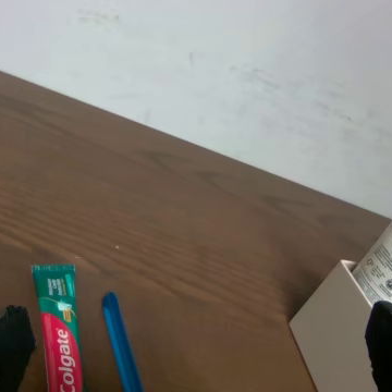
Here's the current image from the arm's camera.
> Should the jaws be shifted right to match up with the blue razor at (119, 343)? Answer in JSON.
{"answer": false}
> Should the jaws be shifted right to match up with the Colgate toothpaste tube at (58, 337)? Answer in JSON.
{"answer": false}
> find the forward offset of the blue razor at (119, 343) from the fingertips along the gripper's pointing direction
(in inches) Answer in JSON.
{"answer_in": 4.6}
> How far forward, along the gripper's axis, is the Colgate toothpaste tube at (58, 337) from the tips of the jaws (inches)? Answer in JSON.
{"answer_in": 4.0}
